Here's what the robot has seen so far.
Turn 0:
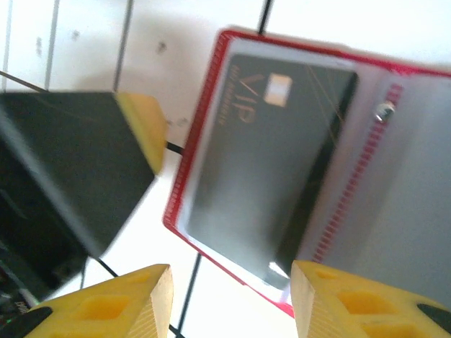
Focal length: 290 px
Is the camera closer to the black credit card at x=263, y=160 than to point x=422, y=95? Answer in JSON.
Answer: {"answer": false}
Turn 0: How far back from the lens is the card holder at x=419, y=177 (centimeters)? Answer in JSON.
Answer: {"answer_cm": 9.3}
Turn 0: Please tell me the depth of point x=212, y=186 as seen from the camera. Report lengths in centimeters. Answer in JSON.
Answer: {"answer_cm": 14.3}
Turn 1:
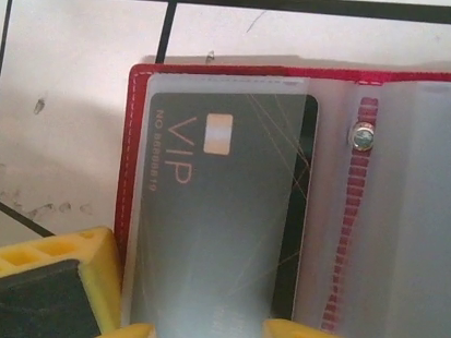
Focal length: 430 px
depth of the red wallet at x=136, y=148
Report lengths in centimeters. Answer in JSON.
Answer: {"answer_cm": 14.5}
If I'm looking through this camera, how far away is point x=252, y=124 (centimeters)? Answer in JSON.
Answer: {"answer_cm": 11.5}
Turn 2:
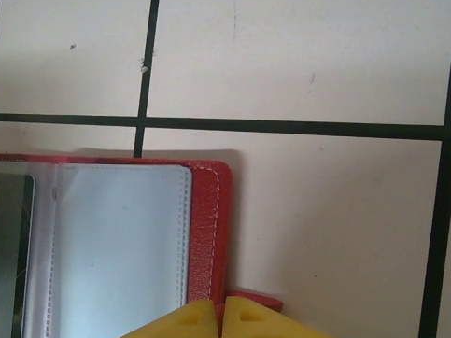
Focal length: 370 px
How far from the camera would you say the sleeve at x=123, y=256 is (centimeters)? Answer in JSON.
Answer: {"answer_cm": 12.6}
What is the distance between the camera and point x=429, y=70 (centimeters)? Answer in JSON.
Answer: {"answer_cm": 10.0}
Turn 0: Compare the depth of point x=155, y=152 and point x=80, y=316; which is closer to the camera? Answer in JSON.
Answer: {"answer": "point x=80, y=316"}
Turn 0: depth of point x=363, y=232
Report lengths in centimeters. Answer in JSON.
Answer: {"answer_cm": 10.3}
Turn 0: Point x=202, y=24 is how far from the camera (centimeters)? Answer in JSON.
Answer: {"answer_cm": 14.5}
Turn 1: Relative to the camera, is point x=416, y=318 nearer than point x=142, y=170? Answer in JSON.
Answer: {"answer": true}
